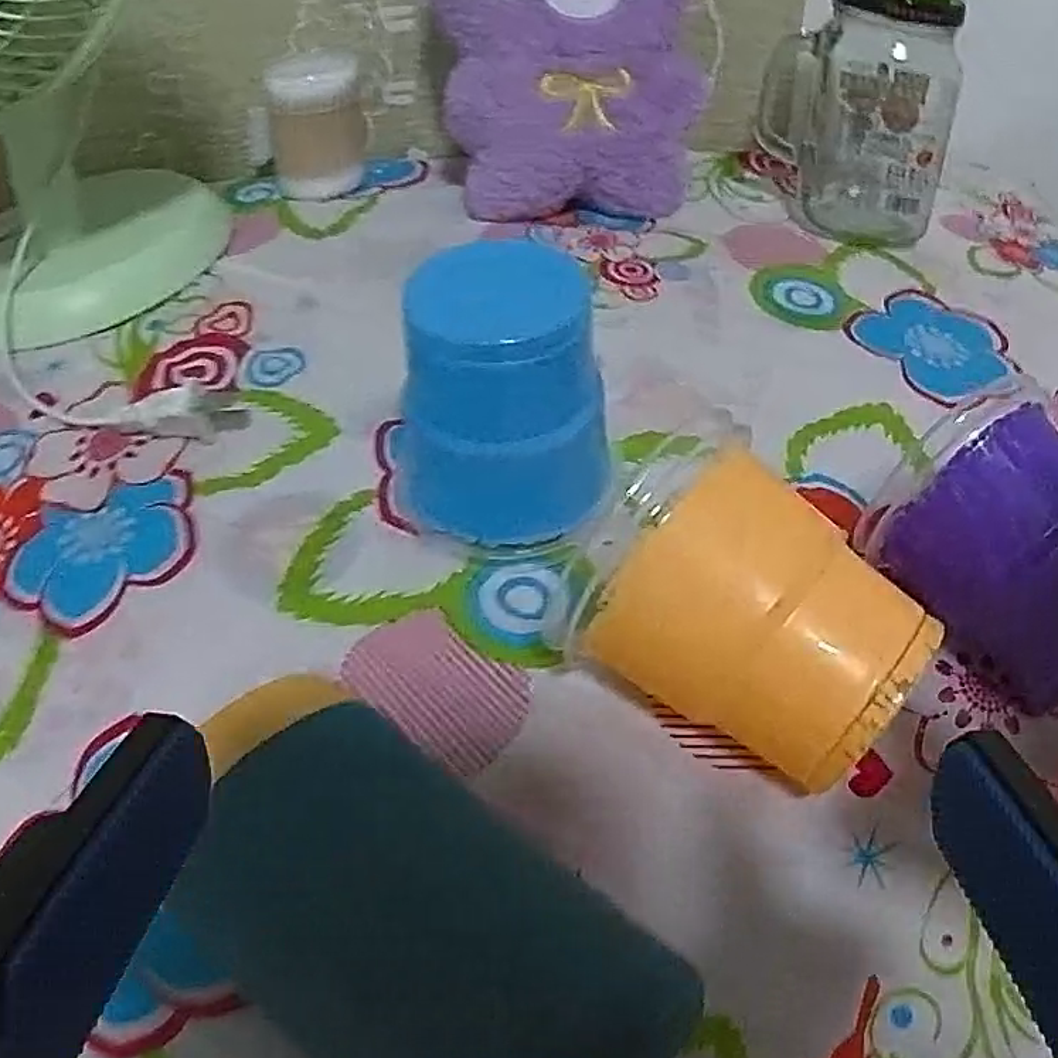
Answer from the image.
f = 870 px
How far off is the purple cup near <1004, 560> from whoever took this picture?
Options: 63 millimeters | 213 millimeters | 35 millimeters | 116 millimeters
213 millimeters
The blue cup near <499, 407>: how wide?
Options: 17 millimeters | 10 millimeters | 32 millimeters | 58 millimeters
58 millimeters
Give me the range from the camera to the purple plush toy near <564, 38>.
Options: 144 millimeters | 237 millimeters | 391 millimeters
391 millimeters
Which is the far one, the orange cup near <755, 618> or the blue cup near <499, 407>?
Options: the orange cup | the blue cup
the blue cup
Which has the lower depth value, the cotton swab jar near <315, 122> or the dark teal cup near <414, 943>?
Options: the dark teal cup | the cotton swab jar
the dark teal cup
